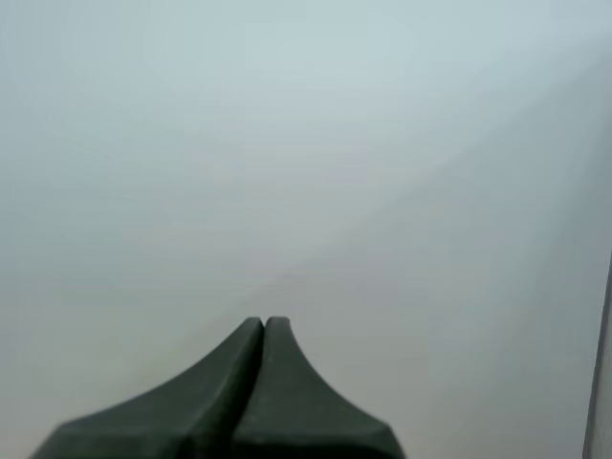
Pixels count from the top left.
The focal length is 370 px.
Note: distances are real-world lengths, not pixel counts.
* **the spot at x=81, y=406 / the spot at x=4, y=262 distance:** 228 mm.
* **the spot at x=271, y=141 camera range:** 476 mm.
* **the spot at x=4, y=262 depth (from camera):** 495 mm.
